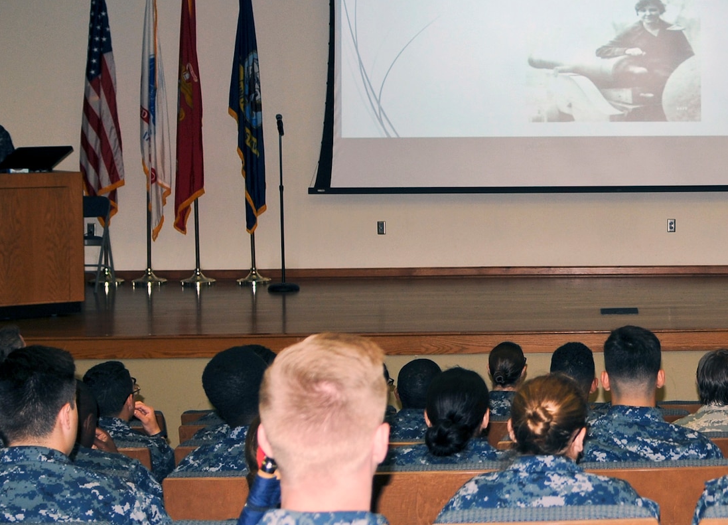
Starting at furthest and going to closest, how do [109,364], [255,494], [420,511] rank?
[109,364]
[420,511]
[255,494]

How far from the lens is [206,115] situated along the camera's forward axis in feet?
27.2

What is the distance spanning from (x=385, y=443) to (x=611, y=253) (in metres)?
7.11

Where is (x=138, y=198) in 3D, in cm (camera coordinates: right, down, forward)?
(-180, -51, 836)

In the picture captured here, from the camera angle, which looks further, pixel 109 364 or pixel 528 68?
pixel 528 68

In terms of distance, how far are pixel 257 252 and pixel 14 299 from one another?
2.70 metres

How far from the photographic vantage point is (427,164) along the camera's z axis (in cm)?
803

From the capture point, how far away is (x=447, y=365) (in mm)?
5180

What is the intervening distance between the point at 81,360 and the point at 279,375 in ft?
13.7

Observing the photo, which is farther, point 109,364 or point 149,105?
point 149,105

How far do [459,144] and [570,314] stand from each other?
2544mm

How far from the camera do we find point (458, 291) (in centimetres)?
720

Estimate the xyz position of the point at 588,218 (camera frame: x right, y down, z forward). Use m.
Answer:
(1.78, -0.35, 8.14)

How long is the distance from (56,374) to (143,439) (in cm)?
116

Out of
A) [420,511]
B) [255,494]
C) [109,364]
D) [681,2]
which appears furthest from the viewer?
[681,2]

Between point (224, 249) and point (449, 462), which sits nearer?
point (449, 462)

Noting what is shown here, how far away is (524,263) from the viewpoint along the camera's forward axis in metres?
8.23

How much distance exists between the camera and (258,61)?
8025 mm

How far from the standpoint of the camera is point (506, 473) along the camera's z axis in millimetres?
2096

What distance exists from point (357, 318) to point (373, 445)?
4481 mm

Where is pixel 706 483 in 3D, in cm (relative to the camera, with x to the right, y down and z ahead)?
(73, 47, 217)

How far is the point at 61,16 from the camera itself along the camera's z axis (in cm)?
822

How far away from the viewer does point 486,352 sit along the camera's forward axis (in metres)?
5.18
